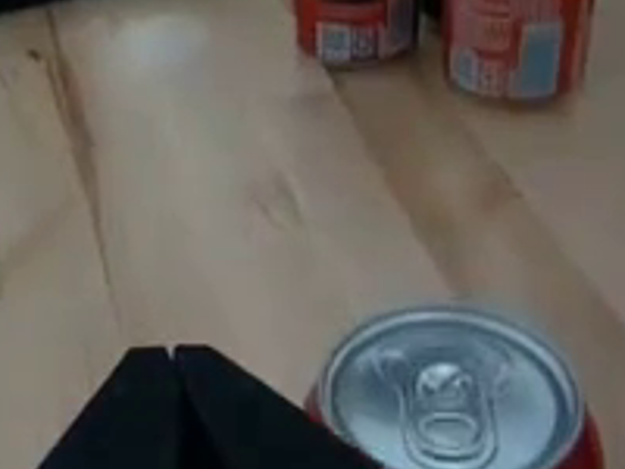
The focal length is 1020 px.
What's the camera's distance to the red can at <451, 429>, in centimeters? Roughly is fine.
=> ~23 centimeters
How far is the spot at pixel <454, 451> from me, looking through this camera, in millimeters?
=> ~224 millimeters
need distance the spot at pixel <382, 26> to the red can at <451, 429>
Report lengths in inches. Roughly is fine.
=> ~13 inches
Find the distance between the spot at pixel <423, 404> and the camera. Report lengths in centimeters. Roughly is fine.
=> ~23 centimeters
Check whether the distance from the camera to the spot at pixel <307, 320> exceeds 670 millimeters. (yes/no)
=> no
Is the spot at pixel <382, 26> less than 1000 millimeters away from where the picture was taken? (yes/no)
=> yes
